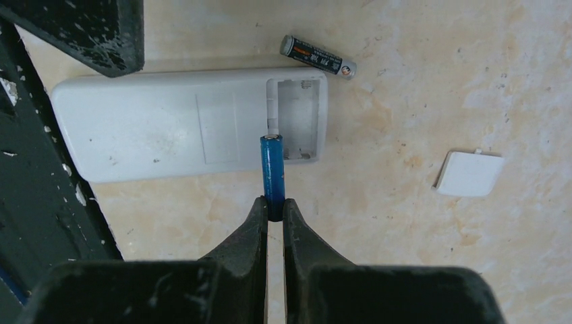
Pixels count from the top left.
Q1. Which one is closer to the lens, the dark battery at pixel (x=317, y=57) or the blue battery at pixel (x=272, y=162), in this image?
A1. The blue battery.

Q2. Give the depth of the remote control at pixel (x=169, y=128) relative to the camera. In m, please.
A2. Approx. 0.145 m.

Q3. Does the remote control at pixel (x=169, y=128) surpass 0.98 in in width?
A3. Yep.

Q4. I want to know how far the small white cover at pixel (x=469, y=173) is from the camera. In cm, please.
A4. Approx. 21.5 cm.

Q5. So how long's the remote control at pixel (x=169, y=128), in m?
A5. Approx. 0.132 m.

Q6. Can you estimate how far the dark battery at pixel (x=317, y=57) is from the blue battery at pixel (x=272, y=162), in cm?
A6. Approx. 6.2 cm.

